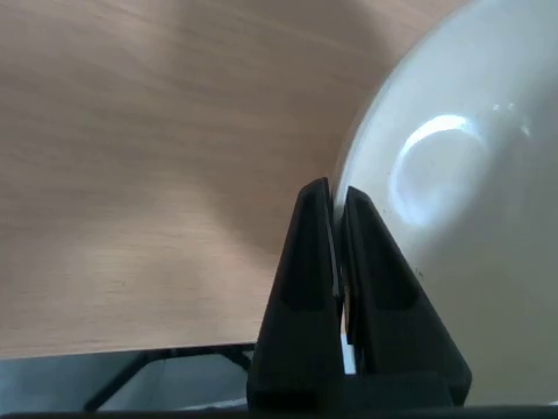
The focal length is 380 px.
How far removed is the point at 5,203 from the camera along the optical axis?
12.0 centimetres

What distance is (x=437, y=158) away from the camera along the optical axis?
0.169 metres

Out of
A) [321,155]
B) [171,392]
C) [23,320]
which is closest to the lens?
[23,320]

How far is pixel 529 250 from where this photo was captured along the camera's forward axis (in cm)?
17.7

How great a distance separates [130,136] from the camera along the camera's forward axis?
0.453ft

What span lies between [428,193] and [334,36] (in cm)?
8.9

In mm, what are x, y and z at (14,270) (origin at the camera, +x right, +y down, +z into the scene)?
(-79, 18, 118)

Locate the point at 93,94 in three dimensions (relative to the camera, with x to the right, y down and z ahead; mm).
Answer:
(-63, -39, 134)

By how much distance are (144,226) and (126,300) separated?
0.084 feet

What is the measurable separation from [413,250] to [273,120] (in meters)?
0.086

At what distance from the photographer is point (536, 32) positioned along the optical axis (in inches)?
5.36

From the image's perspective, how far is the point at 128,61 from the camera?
5.55 inches

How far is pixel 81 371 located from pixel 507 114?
892mm

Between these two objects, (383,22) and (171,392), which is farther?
(171,392)

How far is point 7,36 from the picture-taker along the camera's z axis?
12.6 cm

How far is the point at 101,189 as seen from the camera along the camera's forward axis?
0.431ft

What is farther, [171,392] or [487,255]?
[171,392]
